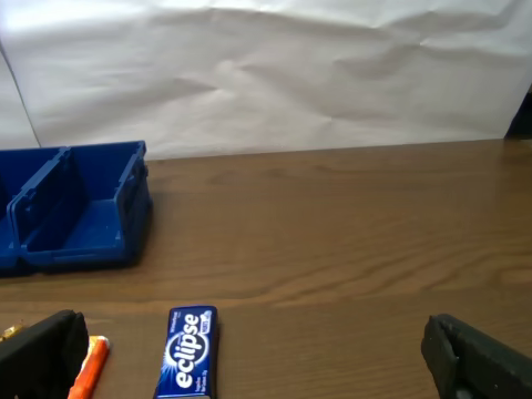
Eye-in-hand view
Is the gripper more to the left than the wrists is? Yes or no?
no
I'd like the distance from the camera to the wrists. Reply in plain English.
About 76 mm from the camera.
